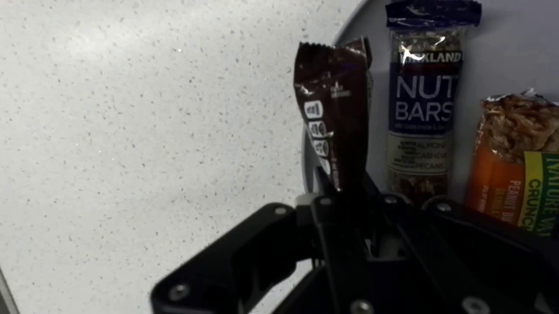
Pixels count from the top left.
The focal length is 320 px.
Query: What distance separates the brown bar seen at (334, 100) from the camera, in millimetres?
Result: 126 millimeters.
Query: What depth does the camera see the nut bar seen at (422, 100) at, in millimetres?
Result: 174 millimeters.
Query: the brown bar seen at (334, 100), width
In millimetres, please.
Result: 27 millimeters.
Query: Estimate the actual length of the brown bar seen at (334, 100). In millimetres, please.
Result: 54 millimeters.
